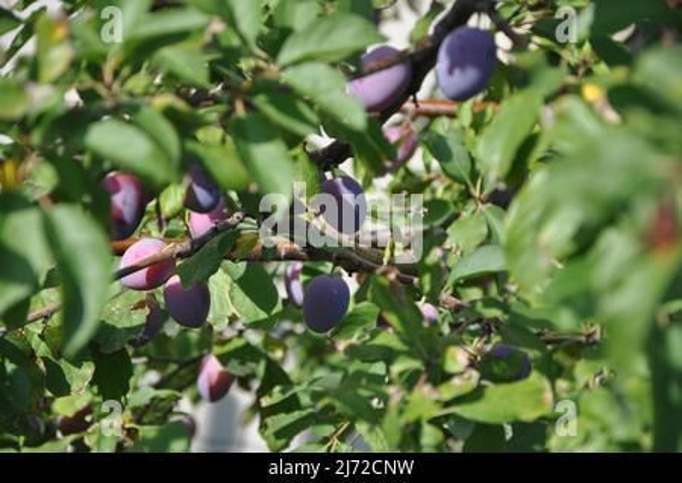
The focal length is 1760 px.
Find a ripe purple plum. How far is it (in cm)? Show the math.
Location: (466, 62)
Endpoints: (450, 99), (478, 29)
Size in pixels = sqrt((478 - 450)^2 + (99 - 29)^2) = 75 px
Physical size ≈ 4.4 cm
Depth = focal length * physical size / size in pixels = 1760 * 4.4 / 75 = 103.3 cm
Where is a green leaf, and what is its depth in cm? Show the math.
Location: (79, 271)
Endpoints: (75, 206), (84, 344)
Size in pixels = sqrt((84 - 75)^2 + (344 - 206)^2) = 138 px
Physical size ≈ 6.6 cm
Depth = focal length * physical size / size in pixels = 1760 * 6.6 / 138 = 84.2 cm
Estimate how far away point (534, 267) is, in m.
0.853
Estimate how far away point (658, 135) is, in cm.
75.5
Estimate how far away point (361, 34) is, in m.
0.921
